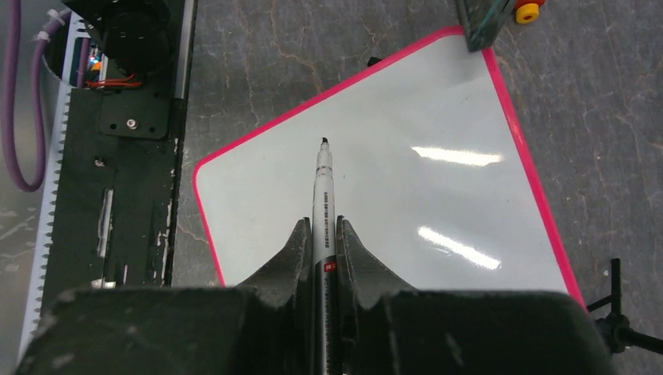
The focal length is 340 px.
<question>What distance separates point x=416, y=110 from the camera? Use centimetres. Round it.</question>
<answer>23 cm</answer>
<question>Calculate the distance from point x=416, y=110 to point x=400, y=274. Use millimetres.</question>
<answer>115 mm</answer>
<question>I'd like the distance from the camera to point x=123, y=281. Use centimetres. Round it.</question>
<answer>36 cm</answer>
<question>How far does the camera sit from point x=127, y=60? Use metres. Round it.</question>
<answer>0.32 m</answer>
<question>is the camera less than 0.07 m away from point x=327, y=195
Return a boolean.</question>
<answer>false</answer>
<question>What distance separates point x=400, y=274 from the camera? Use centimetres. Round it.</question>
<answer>24 cm</answer>
